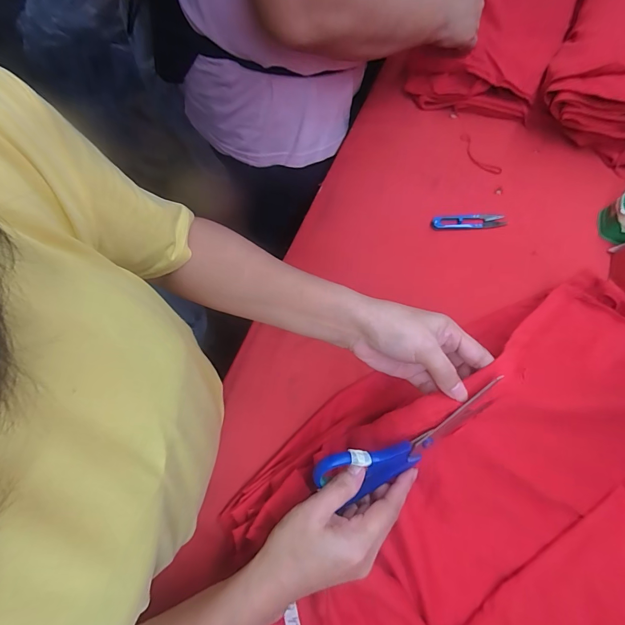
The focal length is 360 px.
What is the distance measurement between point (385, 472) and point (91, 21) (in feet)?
5.29

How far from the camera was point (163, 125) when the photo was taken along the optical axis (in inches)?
50.17

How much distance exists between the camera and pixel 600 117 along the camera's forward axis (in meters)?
0.51

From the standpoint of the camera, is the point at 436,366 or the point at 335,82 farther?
the point at 335,82

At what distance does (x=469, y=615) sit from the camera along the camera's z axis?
12.40 inches

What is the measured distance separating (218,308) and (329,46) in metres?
0.31

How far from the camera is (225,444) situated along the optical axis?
41.3 centimetres

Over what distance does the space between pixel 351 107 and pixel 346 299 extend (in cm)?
47.2

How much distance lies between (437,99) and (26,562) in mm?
734

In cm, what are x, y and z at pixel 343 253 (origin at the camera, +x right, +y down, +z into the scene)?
(4.7, -8.8, 53.0)

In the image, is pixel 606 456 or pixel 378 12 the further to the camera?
pixel 378 12

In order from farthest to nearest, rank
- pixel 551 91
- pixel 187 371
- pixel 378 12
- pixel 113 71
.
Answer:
1. pixel 113 71
2. pixel 551 91
3. pixel 378 12
4. pixel 187 371

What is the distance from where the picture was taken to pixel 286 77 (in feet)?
1.65

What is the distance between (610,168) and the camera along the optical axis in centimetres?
53.9

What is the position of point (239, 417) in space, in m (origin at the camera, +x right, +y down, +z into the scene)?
(-0.087, 0.126, 0.425)

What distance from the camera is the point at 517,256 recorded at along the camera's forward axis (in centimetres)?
48.5

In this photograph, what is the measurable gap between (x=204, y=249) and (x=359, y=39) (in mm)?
292

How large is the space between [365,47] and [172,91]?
40.53 inches

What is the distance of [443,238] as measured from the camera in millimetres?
511

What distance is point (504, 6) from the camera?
60.1cm

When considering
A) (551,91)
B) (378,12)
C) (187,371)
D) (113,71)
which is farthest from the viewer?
(113,71)

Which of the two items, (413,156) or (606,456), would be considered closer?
(606,456)

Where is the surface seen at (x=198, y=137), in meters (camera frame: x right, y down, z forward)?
(-0.400, -0.613, 1.250)
